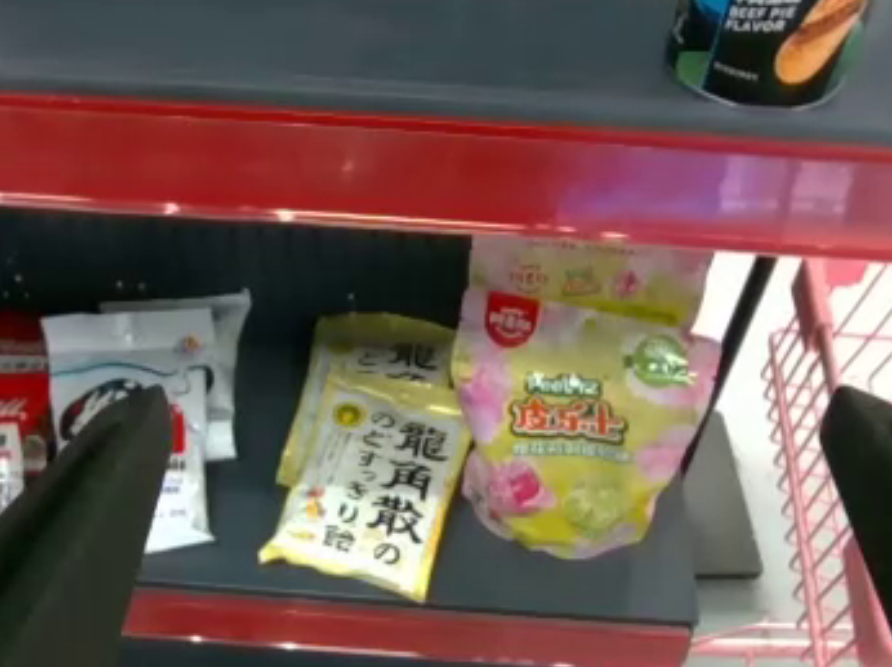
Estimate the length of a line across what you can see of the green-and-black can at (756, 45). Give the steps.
Physical size: about 6.2 cm
Edges: (669, 45), (857, 45)
Size in the image = 857 - 669 = 188 px
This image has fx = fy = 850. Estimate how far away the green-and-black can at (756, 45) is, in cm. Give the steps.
Distance from the camera = focal length * physical size / size in the image = 850 * 6.2 / 188 = 28.0 cm
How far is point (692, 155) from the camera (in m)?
0.301
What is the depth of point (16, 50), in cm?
31.5
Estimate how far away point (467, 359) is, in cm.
58.1
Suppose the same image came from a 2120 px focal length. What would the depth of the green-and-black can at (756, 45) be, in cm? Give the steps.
Distance from the camera = focal length * physical size / size in the image = 2120 * 6.2 / 188 = 69.9 cm
